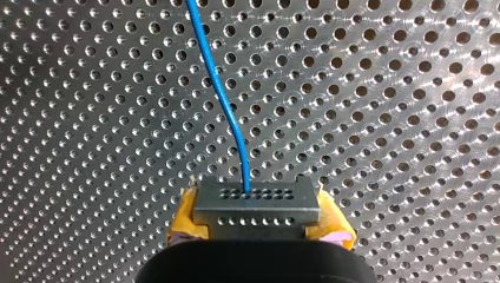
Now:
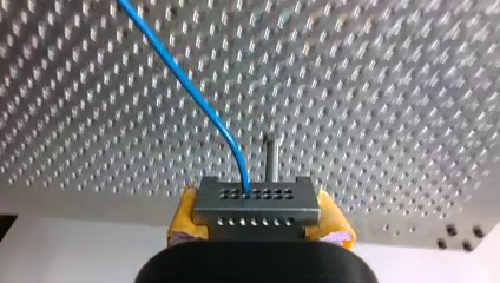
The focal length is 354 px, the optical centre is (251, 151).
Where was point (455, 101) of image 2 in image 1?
out of view
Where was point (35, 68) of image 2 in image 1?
out of view
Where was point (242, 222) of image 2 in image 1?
moved
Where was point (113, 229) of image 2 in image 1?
out of view
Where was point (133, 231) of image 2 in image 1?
out of view
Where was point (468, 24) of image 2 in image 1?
out of view
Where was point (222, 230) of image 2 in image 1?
moved
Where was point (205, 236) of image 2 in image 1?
moved
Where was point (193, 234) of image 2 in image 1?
moved
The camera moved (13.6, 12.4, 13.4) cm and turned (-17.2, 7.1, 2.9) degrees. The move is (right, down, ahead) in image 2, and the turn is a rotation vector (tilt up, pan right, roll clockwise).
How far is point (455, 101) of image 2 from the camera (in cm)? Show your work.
In image 1: out of view, so can't triangulate
Depth ≈ 28.7 cm
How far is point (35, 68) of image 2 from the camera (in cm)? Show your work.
In image 1: out of view, so can't triangulate
Depth ≈ 29.6 cm
